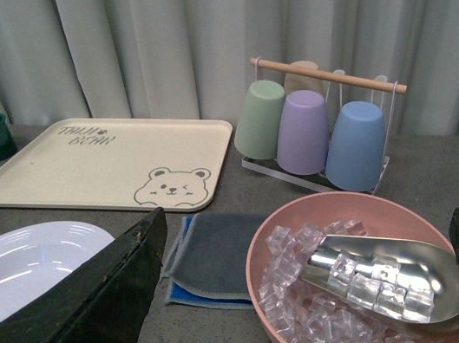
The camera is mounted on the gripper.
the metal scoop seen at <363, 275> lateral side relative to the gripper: right
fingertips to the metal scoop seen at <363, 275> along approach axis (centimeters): 13.7
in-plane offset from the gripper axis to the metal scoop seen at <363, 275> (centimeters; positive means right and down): (7.6, 19.8)
